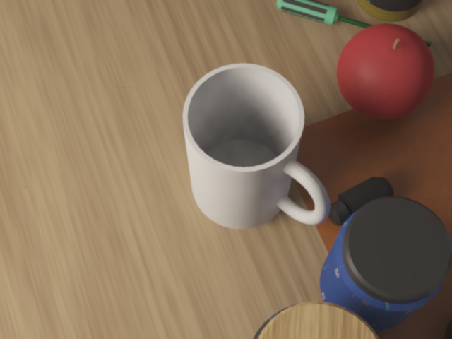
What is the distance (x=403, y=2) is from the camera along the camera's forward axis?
1.852 ft

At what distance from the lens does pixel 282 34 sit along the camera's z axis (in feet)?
1.92

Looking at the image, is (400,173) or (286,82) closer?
(286,82)

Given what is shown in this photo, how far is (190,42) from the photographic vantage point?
583 mm

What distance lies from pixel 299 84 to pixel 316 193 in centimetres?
15.9

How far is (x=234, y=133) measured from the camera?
1.749 feet

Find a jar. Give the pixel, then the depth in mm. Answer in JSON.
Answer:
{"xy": [387, 261], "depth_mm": 400}

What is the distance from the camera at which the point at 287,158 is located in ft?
1.39

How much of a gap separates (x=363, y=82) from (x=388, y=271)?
0.533 ft

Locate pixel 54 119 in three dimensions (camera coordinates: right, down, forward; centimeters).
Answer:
(-13.9, -4.0, 55.5)

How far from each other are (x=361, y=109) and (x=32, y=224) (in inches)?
10.42

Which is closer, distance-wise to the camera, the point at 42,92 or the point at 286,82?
the point at 286,82

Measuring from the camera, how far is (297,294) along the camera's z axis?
0.50 meters

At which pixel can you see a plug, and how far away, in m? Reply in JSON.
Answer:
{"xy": [359, 198], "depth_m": 0.502}

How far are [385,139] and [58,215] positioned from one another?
0.857ft

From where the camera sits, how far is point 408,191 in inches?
20.85

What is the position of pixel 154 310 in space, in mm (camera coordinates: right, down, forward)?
(-52, 101, 496)

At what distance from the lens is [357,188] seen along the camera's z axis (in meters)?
0.51

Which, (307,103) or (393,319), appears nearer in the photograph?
(393,319)
